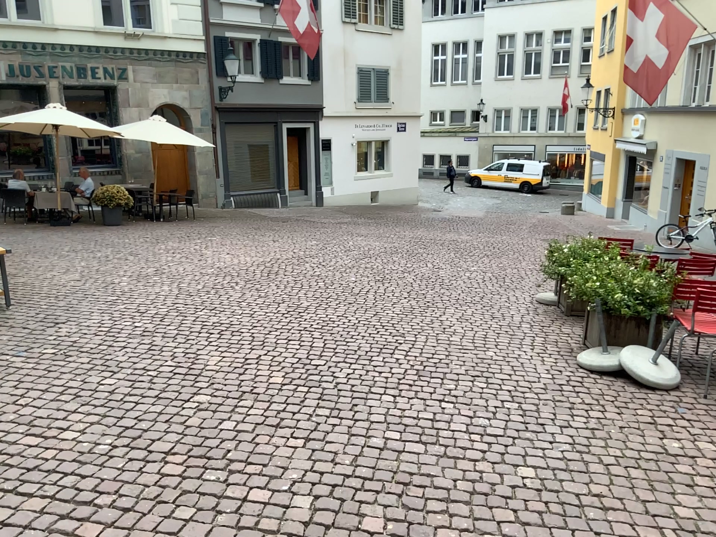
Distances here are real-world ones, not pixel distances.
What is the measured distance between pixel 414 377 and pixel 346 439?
3.86 feet

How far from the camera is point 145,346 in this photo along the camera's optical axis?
15.6 ft

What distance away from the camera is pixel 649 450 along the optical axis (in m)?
3.40

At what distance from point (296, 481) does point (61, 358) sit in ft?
8.15

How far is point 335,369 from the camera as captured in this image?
446 centimetres

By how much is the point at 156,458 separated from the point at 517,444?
1970 millimetres

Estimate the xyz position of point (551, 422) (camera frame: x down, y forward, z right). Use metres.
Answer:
(0.96, 3.70, 1.25)

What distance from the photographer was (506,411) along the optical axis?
385cm

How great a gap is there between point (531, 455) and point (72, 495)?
90.9 inches

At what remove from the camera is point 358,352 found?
4879 millimetres

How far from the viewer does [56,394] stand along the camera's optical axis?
3.73 metres

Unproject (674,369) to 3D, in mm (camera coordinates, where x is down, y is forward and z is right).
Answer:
(785, 4625, 2517)

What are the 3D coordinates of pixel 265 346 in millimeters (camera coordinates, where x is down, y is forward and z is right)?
(646, 4902, -715)

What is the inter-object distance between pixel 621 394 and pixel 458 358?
1238mm

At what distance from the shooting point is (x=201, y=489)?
8.96 feet

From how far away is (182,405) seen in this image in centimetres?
365

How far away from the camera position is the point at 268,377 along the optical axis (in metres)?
4.21
